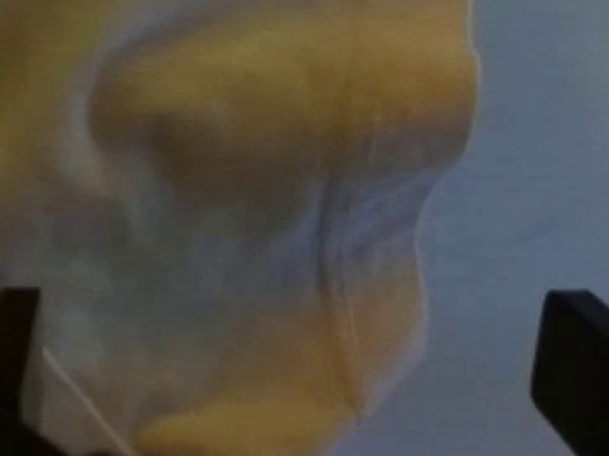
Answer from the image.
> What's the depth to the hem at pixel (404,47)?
The camera is 18.0 centimetres from the hem at pixel (404,47).
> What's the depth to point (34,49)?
The camera is 16.9 centimetres from point (34,49).
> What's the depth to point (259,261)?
The camera is 19.2 centimetres from point (259,261).
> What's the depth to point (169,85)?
The camera is 17.3 centimetres from point (169,85).
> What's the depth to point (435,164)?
The camera is 19.0 centimetres from point (435,164).
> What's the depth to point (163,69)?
The camera is 17.4 centimetres from point (163,69).
